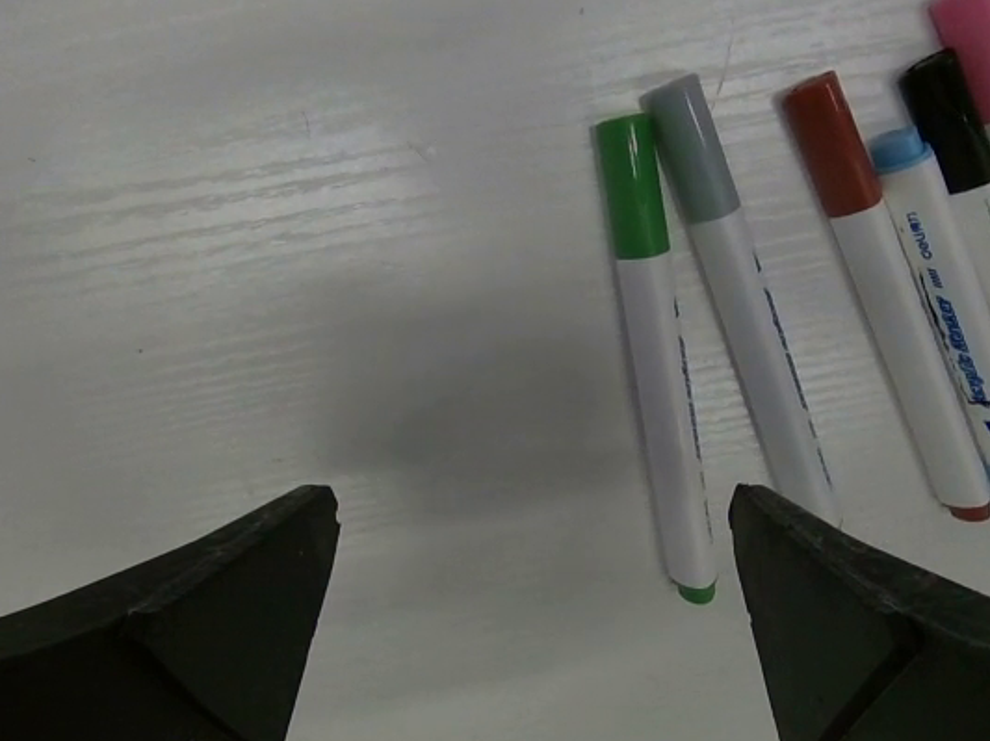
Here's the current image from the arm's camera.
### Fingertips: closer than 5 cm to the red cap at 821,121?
No.

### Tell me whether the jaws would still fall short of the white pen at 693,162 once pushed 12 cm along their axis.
No.

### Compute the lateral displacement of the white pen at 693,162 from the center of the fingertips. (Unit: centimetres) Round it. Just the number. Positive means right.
4

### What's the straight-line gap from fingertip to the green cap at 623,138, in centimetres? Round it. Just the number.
8

